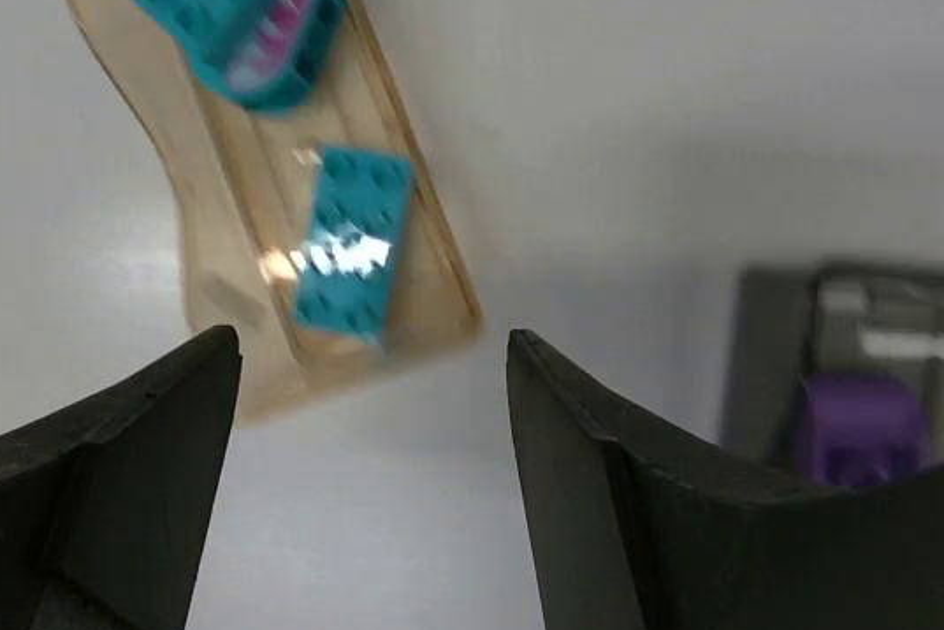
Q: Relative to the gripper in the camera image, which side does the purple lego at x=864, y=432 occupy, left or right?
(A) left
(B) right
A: (B) right
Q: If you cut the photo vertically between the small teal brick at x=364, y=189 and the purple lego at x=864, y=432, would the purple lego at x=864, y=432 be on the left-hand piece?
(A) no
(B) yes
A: (A) no
